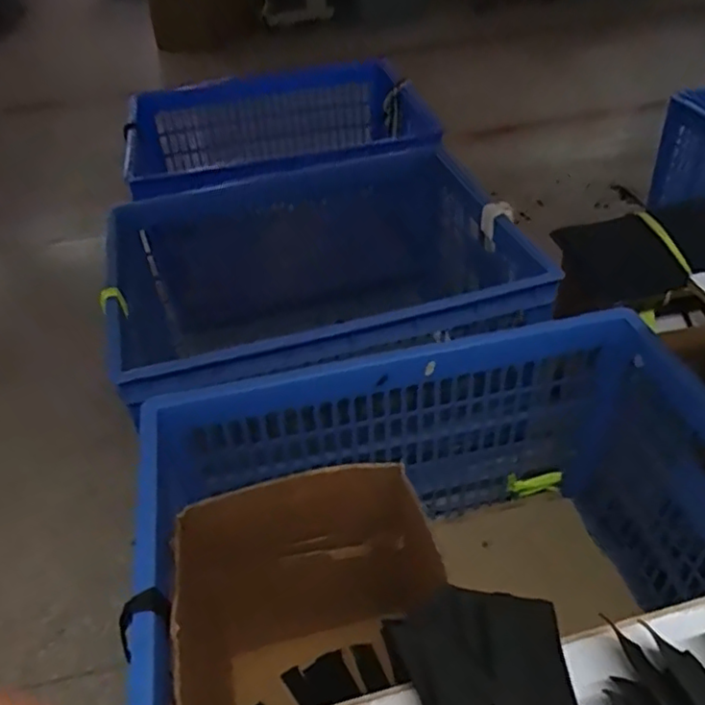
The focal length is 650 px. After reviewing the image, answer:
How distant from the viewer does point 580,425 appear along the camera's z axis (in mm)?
1194

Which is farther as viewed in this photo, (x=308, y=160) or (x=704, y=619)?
(x=308, y=160)

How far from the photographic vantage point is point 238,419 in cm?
104.1

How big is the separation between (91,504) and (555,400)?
42.57 inches

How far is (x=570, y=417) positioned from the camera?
1.206m

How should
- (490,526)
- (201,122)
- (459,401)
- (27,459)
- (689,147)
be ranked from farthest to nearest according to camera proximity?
(201,122) > (689,147) > (27,459) > (490,526) > (459,401)

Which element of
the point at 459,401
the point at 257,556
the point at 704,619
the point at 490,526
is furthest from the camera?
the point at 490,526

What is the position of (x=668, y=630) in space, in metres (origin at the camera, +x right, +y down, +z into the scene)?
(0.204, 0.180, 0.423)

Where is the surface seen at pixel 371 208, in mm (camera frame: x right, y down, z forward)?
(49, -376, 1712)

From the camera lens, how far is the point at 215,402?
1.027 meters

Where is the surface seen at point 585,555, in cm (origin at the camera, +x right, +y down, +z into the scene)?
(45.1, 39.3, 126.5)

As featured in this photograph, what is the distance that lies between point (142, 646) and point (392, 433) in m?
0.543

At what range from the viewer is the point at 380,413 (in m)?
1.109

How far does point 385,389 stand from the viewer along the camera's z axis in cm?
106.8

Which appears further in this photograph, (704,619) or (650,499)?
(650,499)

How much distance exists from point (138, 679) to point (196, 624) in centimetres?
31.7

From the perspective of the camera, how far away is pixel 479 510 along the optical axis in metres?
1.338

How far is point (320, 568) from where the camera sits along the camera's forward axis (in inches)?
41.59

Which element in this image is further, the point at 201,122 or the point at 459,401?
the point at 201,122

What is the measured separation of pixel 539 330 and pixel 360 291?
35.39 inches

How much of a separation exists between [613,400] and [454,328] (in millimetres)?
301

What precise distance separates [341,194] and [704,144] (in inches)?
36.41

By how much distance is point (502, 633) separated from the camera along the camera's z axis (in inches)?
16.22
